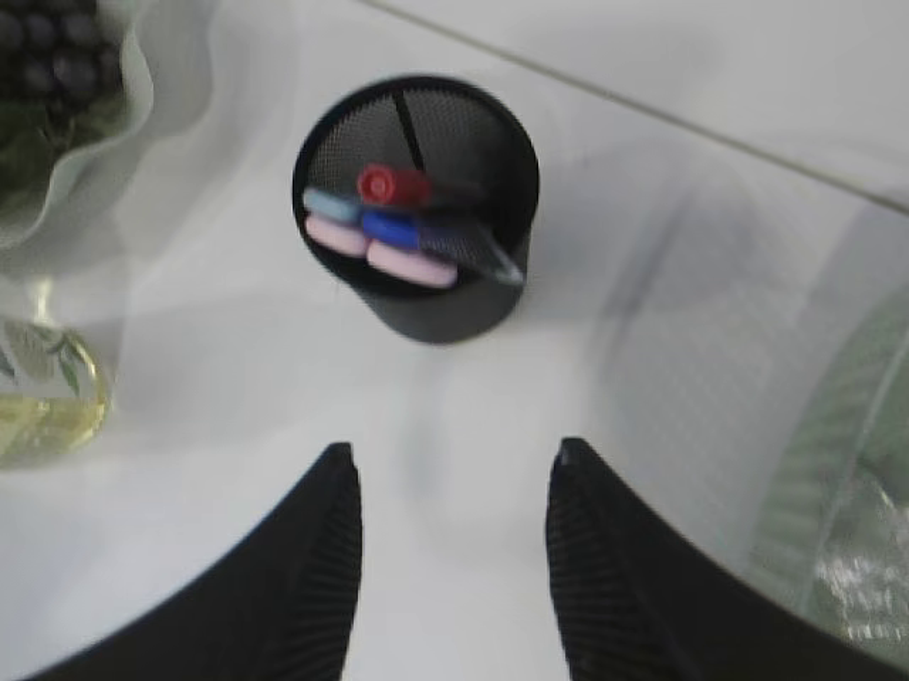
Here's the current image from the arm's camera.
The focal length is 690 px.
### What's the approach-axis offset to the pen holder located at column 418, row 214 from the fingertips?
0.111 m

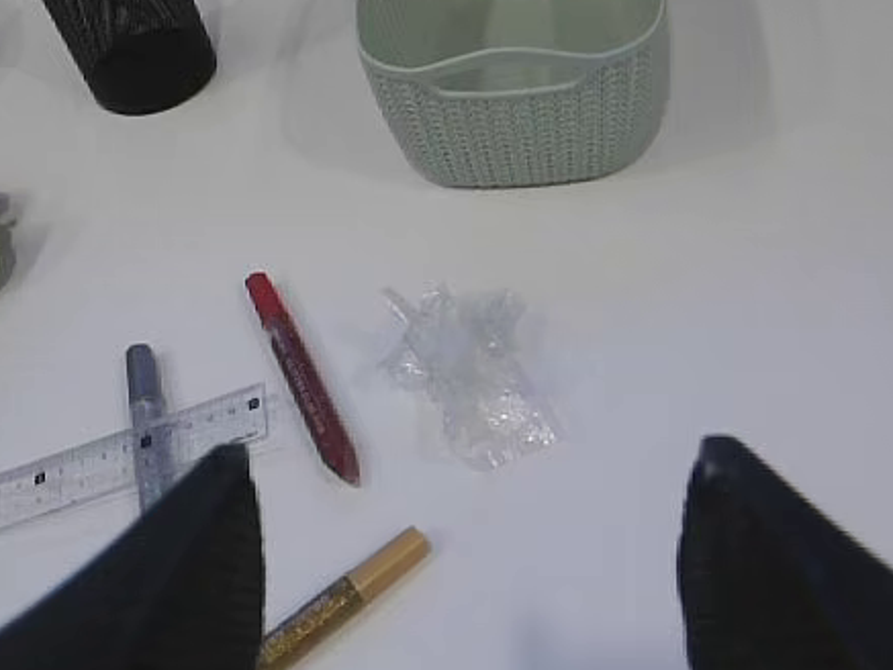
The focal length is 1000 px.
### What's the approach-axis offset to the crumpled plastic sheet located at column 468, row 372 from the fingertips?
0.292 m

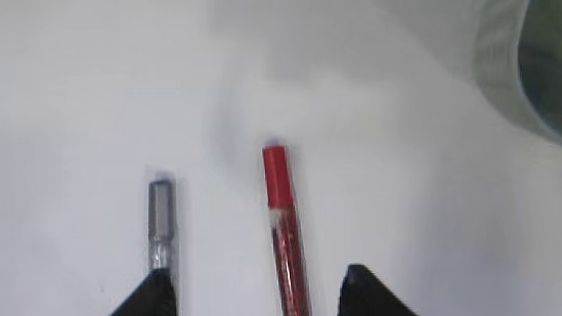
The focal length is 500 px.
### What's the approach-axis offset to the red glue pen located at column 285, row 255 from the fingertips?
0.119 m

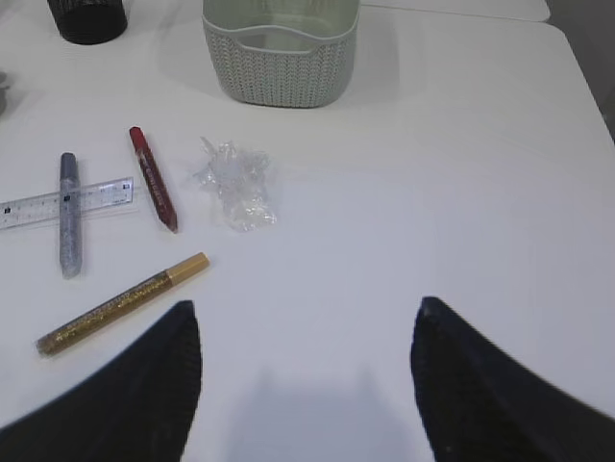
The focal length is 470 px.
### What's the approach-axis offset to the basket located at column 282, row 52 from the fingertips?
0.361 m

